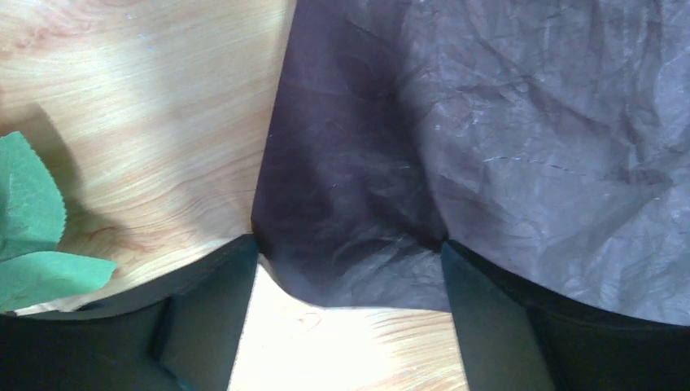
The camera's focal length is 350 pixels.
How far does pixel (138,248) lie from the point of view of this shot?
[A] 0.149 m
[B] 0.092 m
A
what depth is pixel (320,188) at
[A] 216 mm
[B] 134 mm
B
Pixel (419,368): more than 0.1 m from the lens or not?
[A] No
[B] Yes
B
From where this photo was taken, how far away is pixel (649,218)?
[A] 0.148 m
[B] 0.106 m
A
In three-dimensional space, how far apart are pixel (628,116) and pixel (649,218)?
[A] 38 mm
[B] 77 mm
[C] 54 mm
C
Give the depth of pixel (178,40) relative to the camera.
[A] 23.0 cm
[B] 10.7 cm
B
